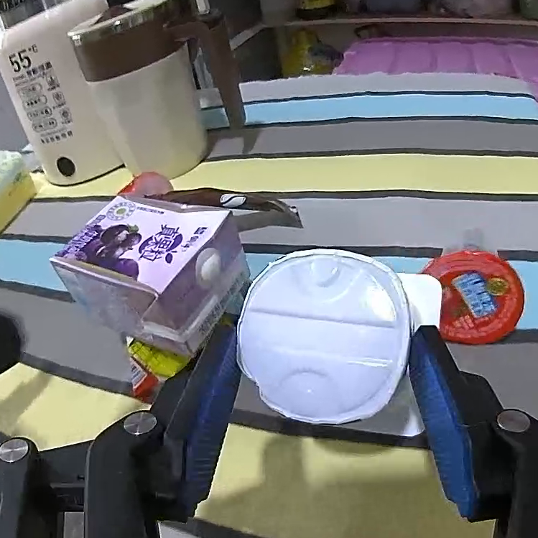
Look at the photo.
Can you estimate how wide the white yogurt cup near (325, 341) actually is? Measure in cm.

I'd estimate 4.5 cm.

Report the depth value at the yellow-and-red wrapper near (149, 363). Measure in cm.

Estimated at 18.0 cm.

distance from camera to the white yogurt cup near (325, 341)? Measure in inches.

4.3 in or so.

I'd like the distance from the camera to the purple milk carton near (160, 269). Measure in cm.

Maybe 15.1 cm.

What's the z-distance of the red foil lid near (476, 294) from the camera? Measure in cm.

17.2 cm.

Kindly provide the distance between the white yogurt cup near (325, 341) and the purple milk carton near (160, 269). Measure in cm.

It's about 7.4 cm.

